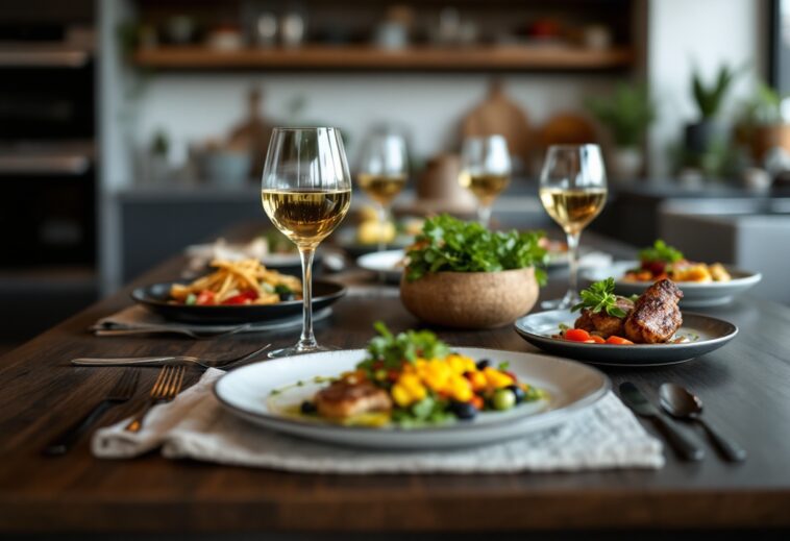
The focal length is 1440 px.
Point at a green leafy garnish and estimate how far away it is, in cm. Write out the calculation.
Position in the image: (472, 249)
Endpoints: (410, 248), (545, 251)
Span in the image = sqrt((545 - 410)^2 + (251 - 248)^2) = 135 px
Real span ≈ 14.1 cm
Depth = focal length * real span / span in the image = 1440 * 14.1 / 135 = 150.4 cm
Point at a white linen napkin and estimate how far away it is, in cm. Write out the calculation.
Position in the image: (288, 452)
Endpoints: (96, 436), (659, 448)
Span in the image = sqrt((659 - 96)^2 + (448 - 436)^2) = 563 px
Real span ≈ 41.4 cm
Depth = focal length * real span / span in the image = 1440 * 41.4 / 563 = 105.9 cm
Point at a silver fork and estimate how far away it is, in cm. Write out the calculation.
Position in the image: (167, 361)
Endpoints: (71, 363), (269, 346)
Span in the image = sqrt((269 - 71)^2 + (363 - 346)^2) = 199 px
Real span ≈ 18.3 cm
Depth = focal length * real span / span in the image = 1440 * 18.3 / 199 = 132.4 cm
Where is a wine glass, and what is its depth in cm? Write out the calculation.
Position in the image: (306, 202)
Endpoints: (302, 352), (306, 129)
Span in the image = sqrt((306 - 302)^2 + (352 - 129)^2) = 223 px
Real span ≈ 20.9 cm
Depth = focal length * real span / span in the image = 1440 * 20.9 / 223 = 135.0 cm
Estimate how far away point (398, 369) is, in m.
1.068
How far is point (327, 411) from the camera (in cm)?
105.8
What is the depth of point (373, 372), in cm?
107.7
